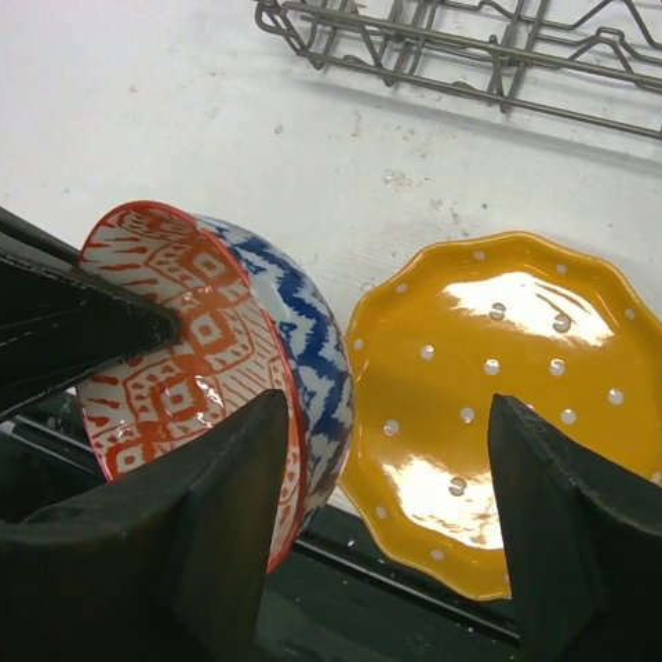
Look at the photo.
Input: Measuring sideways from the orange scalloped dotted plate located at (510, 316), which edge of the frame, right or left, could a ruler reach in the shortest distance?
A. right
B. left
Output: A. right
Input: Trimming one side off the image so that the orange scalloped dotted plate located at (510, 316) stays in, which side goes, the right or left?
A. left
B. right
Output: A. left
